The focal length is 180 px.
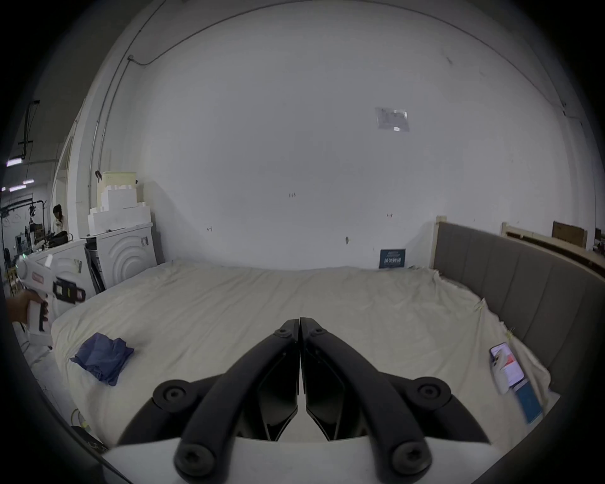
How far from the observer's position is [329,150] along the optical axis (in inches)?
39.47

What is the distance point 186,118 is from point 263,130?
2.594 ft

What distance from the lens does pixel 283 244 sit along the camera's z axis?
3.816ft

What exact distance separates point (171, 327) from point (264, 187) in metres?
0.937

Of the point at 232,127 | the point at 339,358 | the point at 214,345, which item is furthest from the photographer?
the point at 232,127

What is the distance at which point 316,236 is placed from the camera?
1124 millimetres

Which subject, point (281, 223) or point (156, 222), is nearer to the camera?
point (281, 223)

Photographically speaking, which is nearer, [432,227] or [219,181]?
[432,227]

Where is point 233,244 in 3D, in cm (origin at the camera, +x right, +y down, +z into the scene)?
(-49.4, 1.8, 121.8)

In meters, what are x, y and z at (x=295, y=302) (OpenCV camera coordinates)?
(-0.032, 0.250, 0.717)

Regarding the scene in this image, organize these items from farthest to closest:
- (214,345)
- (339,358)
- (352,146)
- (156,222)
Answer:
(156,222) > (352,146) > (214,345) > (339,358)

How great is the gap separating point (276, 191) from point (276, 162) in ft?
0.623

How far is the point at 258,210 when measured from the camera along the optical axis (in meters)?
1.142

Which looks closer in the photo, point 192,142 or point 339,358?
point 339,358

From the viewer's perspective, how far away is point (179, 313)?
1.906 ft

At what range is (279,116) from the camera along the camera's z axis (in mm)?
989

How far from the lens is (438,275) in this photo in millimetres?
759

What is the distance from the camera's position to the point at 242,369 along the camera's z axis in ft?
0.182

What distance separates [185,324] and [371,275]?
93.3 centimetres

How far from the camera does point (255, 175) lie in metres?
1.098

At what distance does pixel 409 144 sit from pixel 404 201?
0.382 m

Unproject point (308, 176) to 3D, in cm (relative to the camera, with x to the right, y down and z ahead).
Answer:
(3.6, -40.8, 105.5)

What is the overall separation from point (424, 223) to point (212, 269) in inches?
57.22
